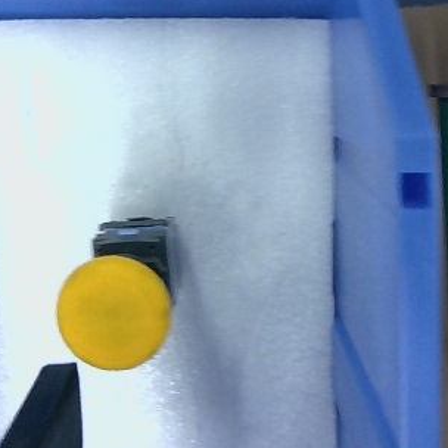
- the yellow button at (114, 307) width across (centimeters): 3.6
